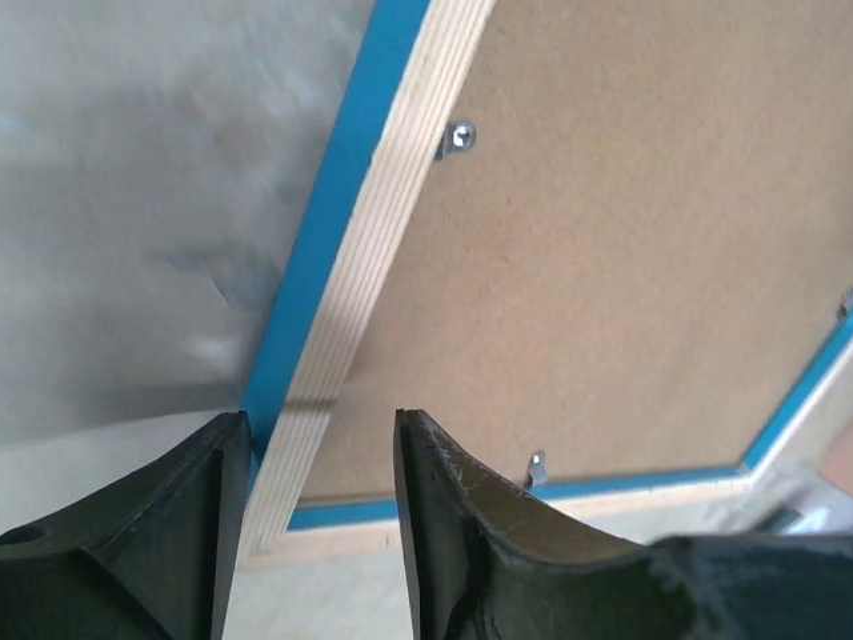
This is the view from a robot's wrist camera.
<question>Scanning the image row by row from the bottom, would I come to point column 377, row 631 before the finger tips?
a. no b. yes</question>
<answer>b</answer>
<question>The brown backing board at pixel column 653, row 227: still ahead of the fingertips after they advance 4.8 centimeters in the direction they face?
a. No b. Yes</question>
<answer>b</answer>
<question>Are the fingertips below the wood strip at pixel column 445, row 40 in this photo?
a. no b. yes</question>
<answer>b</answer>
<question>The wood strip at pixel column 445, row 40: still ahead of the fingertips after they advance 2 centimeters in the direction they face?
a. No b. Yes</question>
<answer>b</answer>
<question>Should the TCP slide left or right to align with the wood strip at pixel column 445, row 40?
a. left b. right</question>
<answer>b</answer>
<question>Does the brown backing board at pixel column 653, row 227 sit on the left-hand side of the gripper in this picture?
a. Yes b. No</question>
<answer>b</answer>
